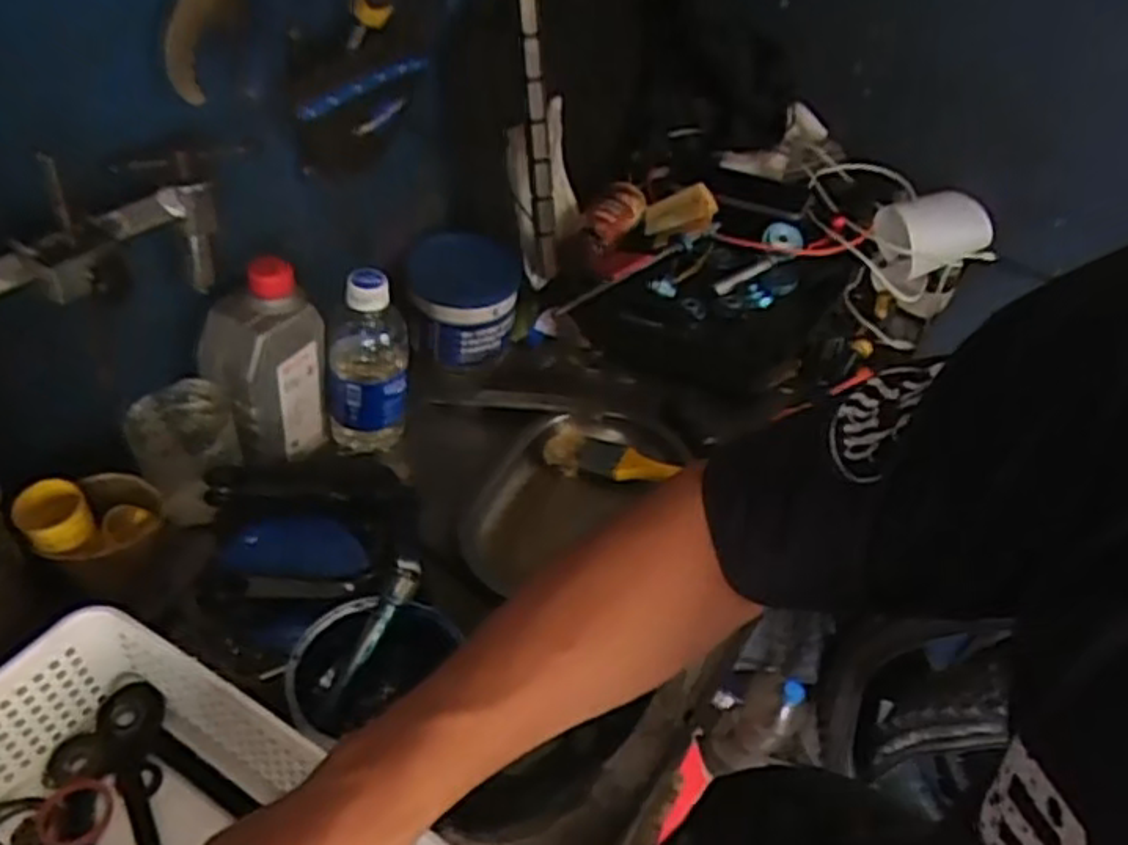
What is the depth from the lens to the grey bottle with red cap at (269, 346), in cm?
67.2
